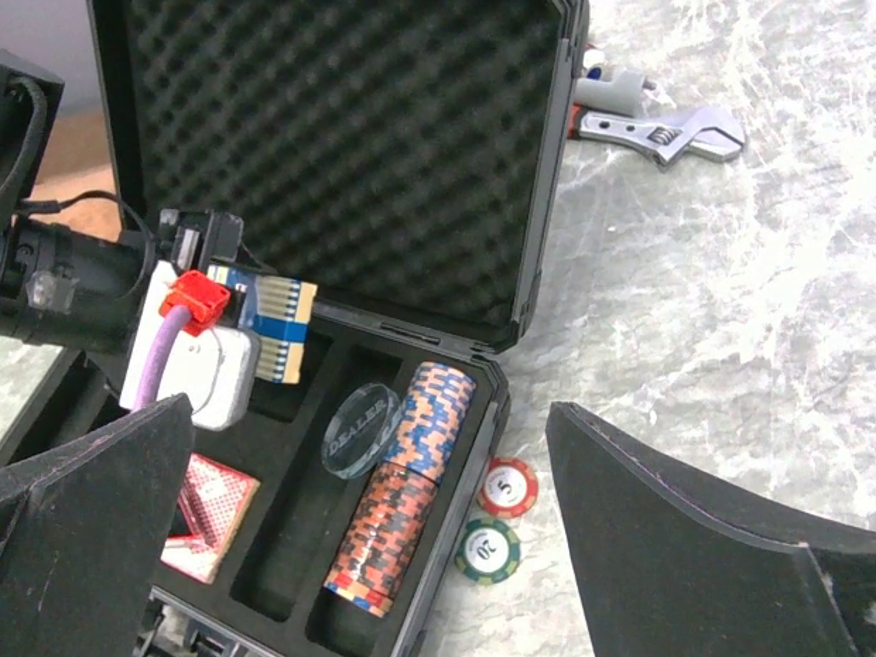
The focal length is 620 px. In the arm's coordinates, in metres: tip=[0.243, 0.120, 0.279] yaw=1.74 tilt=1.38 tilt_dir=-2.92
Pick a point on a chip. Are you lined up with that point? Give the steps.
Chip: pixel (489, 550)
Where the gripper would land, going straight down: (494, 572)
Gap right in the image ≈ -0.003 m
Gap up in the image ≈ 0.013 m
Image right, in the arm's axes = (cos(yaw), sin(yaw)) = (cos(1.74), sin(1.74)) = (-0.168, 0.986)
Image up, in the arm's axes = (-sin(yaw), cos(yaw)) = (-0.986, -0.168)
Move = gap right * image right + gap up * image up = -0.003 * (-0.168, 0.986) + 0.013 * (-0.986, -0.168) = (-0.012, -0.005) m
New position = tip + move = (0.243, 0.120) + (-0.012, -0.005) = (0.231, 0.115) m
Distance to move = sqrt((-0.012)^2 + (-0.005)^2) = 0.013 m
Lined up (within 0.02 m)? 0.013 < 0.02, so yes
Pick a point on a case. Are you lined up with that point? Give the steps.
Case: pixel (351, 120)
Where the gripper would land, going straight down: (494, 572)
Gap right in the image ≈ -0.055 m
Gap up in the image ≈ 0.251 m
Image right, in the arm's axes = (cos(yaw), sin(yaw)) = (cos(1.74), sin(1.74)) = (-0.168, 0.986)
Image up, in the arm's axes = (-sin(yaw), cos(yaw)) = (-0.986, -0.168)
Move = gap right * image right + gap up * image up = -0.055 * (-0.168, 0.986) + 0.251 * (-0.986, -0.168) = (-0.238, -0.096) m
New position = tip + move = (0.243, 0.120) + (-0.238, -0.096) = (0.005, 0.024) m
Distance to move = sqrt((-0.238)^2 + (-0.096)^2) = 0.257 m
Lined up (within 0.02 m)? 0.257 >= 0.02, so no
